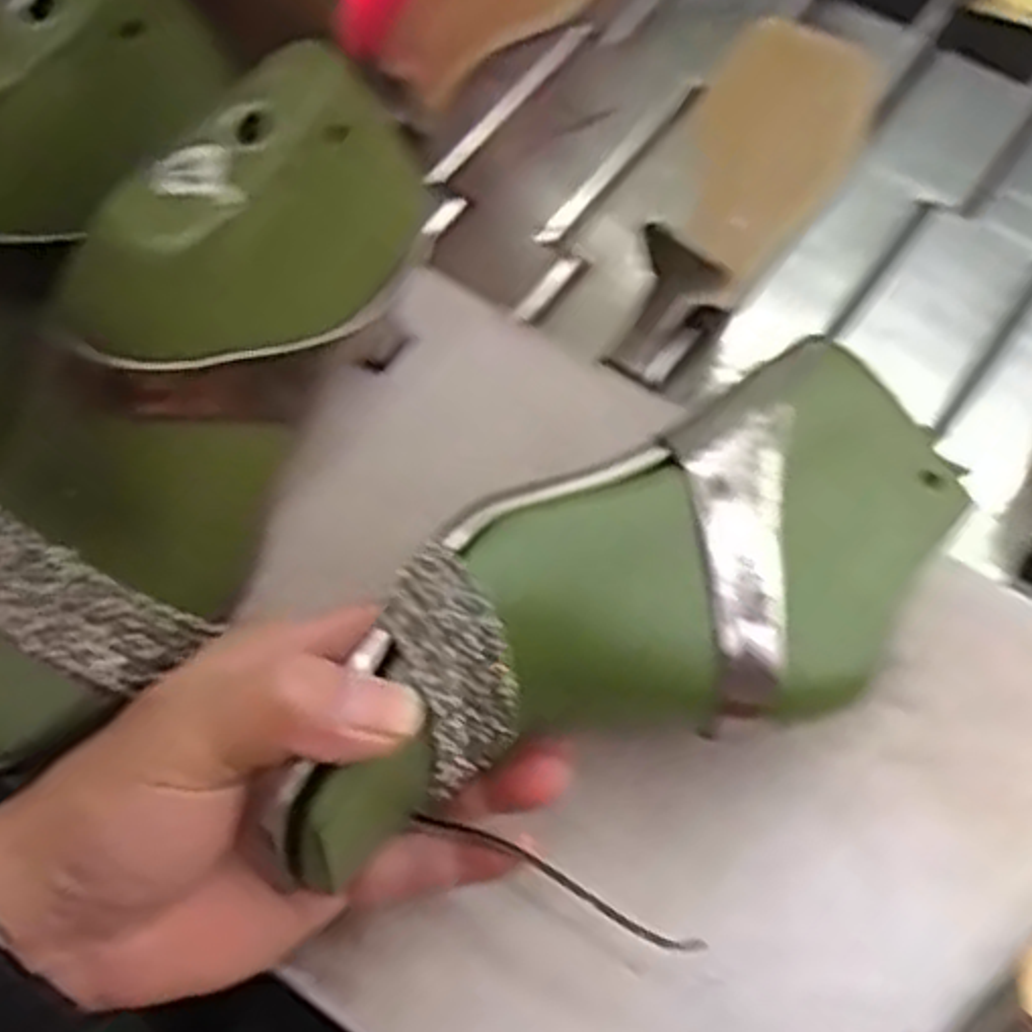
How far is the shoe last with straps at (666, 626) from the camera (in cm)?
36.9
